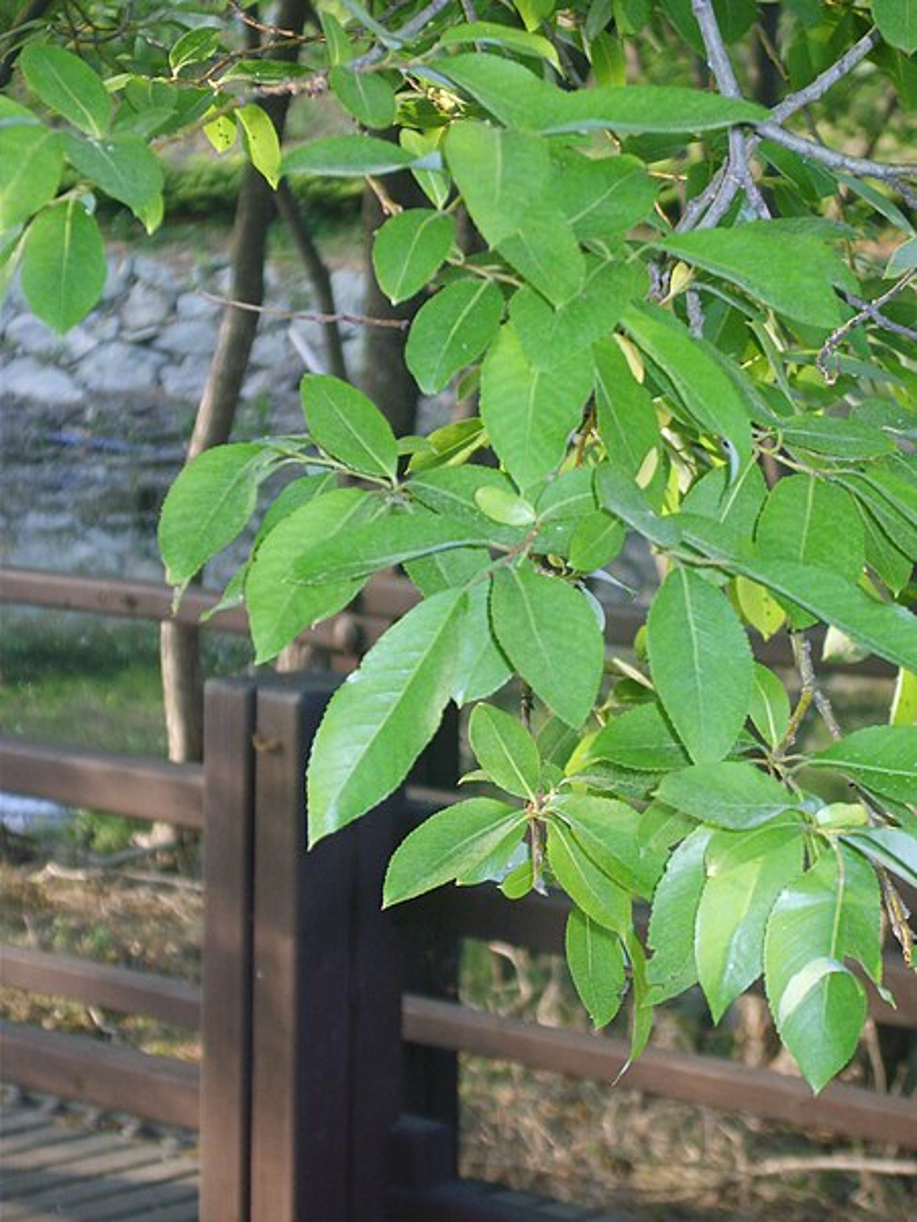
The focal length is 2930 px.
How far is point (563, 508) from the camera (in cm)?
97.0
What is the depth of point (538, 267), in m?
0.94
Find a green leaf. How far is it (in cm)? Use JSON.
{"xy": [384, 715], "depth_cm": 95.3}
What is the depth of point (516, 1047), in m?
1.71
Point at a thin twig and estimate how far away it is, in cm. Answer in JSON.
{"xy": [308, 314], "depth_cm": 114.7}
